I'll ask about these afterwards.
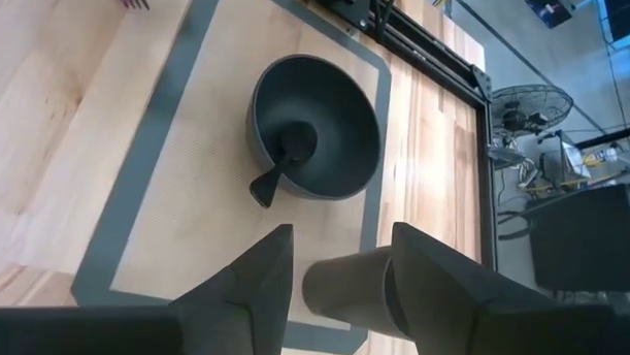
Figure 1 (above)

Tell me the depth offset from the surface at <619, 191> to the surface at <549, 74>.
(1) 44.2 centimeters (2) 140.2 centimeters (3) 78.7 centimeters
(2) 140.2 centimeters
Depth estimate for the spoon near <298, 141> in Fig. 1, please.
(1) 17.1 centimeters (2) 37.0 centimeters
(2) 37.0 centimeters
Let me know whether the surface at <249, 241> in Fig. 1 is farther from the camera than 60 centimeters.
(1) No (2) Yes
(1) No
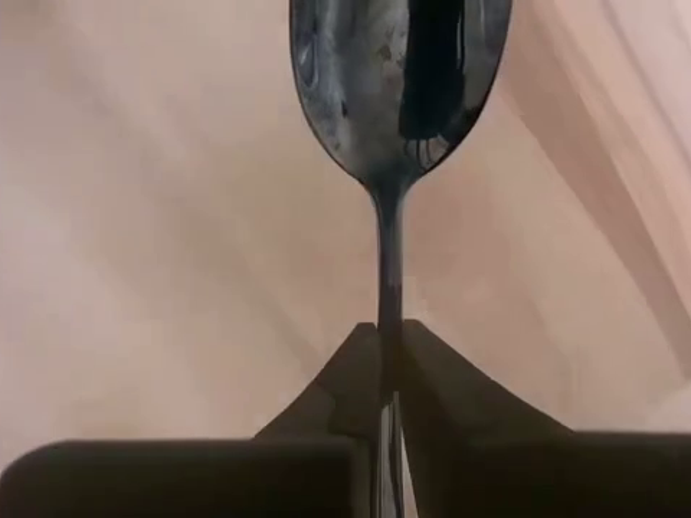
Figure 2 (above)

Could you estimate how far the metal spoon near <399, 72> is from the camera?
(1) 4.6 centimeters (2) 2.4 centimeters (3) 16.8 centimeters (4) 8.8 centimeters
(4) 8.8 centimeters
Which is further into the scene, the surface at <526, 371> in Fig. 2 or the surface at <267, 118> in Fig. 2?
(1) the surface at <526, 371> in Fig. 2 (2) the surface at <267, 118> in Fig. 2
(1) the surface at <526, 371> in Fig. 2
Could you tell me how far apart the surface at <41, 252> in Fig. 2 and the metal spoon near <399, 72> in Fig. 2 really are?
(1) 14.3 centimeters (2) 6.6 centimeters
(1) 14.3 centimeters
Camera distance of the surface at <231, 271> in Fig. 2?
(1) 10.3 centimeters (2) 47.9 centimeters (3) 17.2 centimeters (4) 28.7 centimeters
(3) 17.2 centimeters
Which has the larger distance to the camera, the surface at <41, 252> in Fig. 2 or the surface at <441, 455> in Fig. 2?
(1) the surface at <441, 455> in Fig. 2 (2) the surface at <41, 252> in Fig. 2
(2) the surface at <41, 252> in Fig. 2
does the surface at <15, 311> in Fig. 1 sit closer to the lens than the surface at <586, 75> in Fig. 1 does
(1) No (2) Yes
(2) Yes
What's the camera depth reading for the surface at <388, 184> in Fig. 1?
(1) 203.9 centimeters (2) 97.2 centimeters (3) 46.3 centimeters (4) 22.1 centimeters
(3) 46.3 centimeters
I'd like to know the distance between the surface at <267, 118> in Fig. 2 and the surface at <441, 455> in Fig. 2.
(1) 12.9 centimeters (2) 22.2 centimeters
(1) 12.9 centimeters
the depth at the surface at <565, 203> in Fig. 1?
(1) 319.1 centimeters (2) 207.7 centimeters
(2) 207.7 centimeters
